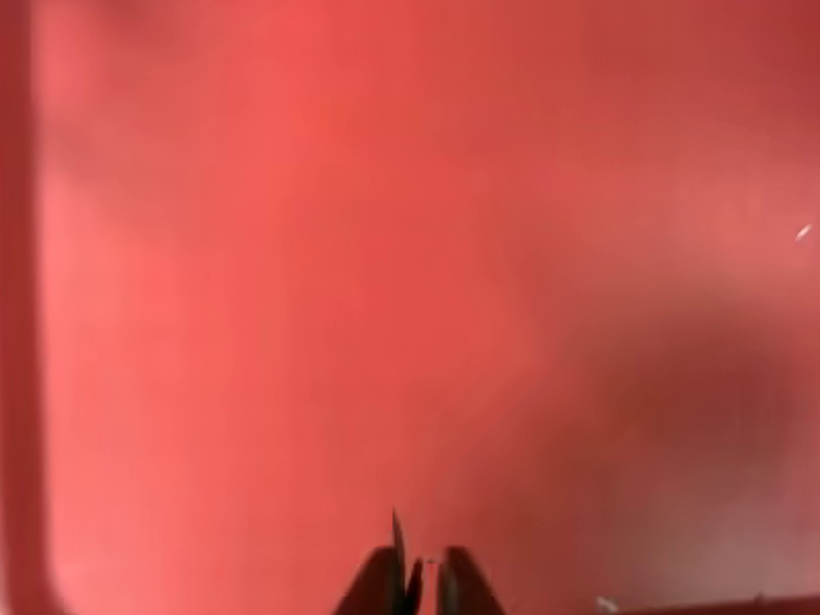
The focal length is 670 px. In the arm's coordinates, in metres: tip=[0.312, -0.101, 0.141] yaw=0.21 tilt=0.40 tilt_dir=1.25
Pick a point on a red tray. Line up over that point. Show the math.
Red tray: pixel (486, 280)
Going straight down, the gripper lands at: (338, 387)
Error right in the picture ≈ 0.055 m
Error up in the picture ≈ 0.038 m
Picture right, in the arm's axes = (cos(yaw), sin(yaw)) = (cos(0.21), sin(0.21)) = (0.978, 0.208)
Picture up, in the arm's axes = (-sin(yaw), cos(yaw)) = (-0.208, 0.978)
Move = error right × picture right + error up × picture up = 0.055 × (0.978, 0.208) + 0.038 × (-0.208, 0.978) = (0.046, 0.049) m
Target = tip + move = (0.312, -0.101) + (0.046, 0.049) = (0.358, -0.052) m
Distance to move = √(0.046² + 0.049²) = 0.067 m
Lined up before the move (within 0.02 m)? 0.067 ≥ 0.02, so no
